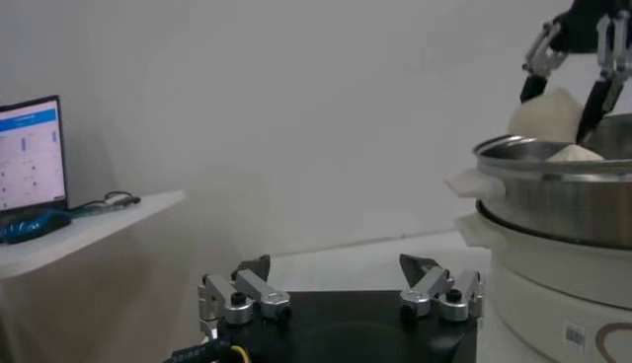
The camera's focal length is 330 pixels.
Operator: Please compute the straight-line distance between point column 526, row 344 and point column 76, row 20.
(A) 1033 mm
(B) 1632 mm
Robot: (A)
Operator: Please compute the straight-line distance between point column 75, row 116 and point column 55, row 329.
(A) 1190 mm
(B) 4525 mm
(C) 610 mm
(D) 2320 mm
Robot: (C)
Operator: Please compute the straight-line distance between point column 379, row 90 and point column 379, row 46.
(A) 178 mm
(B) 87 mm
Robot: (B)
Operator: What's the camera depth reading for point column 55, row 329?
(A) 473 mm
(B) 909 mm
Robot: (B)
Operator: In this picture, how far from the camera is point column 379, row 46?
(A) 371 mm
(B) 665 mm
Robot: (B)
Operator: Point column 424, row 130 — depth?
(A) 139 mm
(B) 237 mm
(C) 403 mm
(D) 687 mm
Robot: (D)
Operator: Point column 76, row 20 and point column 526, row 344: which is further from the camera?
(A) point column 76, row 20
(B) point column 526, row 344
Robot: (A)
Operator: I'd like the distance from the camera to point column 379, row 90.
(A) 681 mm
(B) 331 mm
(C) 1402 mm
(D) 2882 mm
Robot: (A)
